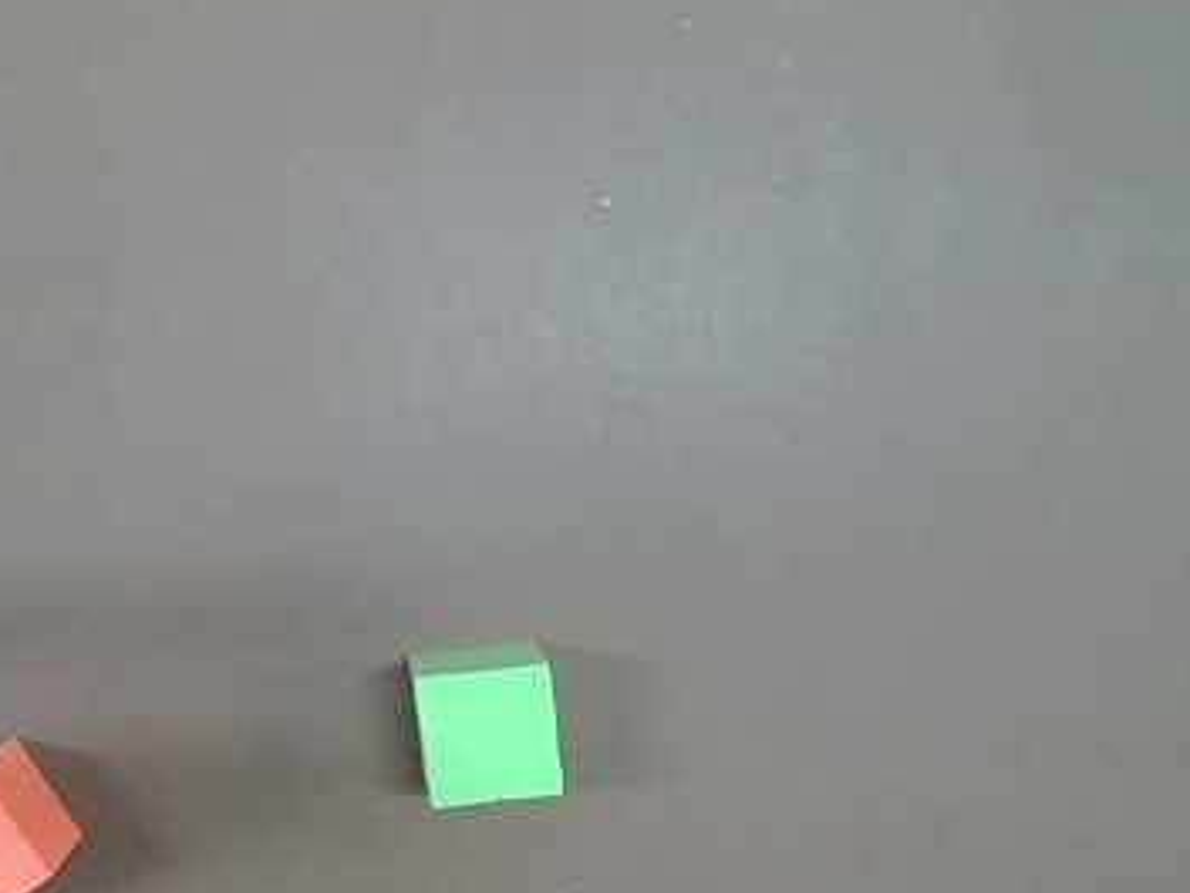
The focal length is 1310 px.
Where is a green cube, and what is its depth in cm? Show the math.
Pixel: (487, 719)
Edge pixels: (418, 733), (555, 717)
Apparent size = sqrt((555 - 418)**2 + (733 - 717)**2) = 138 px
True size ~ 6.0 cm
Depth = focal length * true size / apparent size = 1310 * 6.0 / 138 = 57.0 cm
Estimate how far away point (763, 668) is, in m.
0.622
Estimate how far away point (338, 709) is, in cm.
62.6
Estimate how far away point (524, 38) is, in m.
0.590
